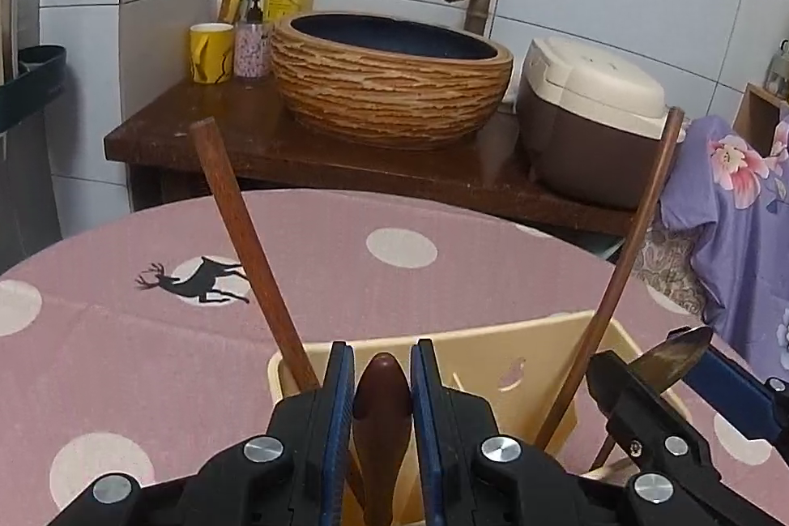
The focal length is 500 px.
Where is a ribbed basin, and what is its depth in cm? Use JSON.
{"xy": [390, 83], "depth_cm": 60.8}
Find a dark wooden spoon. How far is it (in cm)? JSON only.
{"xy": [382, 439], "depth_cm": 11.2}
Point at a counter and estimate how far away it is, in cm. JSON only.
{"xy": [253, 147], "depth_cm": 64.1}
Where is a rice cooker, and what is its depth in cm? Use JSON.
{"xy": [593, 123], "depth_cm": 56.4}
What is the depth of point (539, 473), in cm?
6.9
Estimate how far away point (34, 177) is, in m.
0.680
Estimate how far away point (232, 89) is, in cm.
84.5
